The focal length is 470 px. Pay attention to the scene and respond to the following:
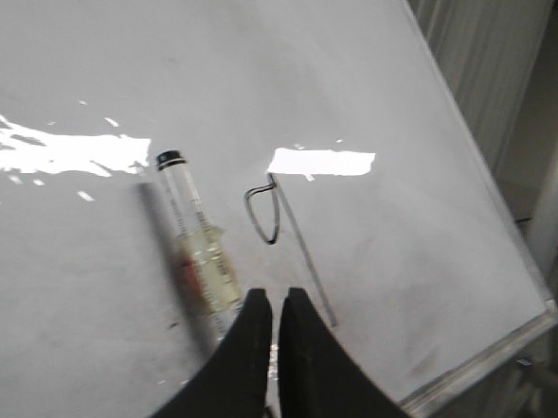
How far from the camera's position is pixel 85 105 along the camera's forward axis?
9.51 inches

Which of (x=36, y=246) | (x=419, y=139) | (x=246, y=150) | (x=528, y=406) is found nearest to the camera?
(x=36, y=246)

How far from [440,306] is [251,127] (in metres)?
0.240

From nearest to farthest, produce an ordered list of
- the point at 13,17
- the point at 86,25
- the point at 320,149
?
the point at 13,17 < the point at 86,25 < the point at 320,149

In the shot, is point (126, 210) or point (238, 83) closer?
point (126, 210)

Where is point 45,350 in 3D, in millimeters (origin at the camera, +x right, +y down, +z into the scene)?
(-92, 56, 189)

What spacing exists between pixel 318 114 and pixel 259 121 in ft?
0.273

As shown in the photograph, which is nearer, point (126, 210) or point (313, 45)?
point (126, 210)

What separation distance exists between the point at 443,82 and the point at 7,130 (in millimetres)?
636

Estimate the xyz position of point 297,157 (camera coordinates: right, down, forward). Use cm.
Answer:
(1.5, -4.0, 35.9)

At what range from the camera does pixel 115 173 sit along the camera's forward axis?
240mm

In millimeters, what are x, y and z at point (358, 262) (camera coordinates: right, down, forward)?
(61, 41, 363)

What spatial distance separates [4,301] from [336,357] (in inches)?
6.12

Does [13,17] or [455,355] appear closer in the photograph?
[13,17]

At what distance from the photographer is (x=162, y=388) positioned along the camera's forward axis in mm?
216

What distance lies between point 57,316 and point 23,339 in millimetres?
15

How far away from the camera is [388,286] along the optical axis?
1.250 feet

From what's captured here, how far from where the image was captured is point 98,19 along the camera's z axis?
26.8 centimetres

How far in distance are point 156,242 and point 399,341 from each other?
0.212m

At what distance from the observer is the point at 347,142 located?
423mm

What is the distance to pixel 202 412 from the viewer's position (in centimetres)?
6.6

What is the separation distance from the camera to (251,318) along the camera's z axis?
96 mm

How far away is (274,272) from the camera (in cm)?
29.3
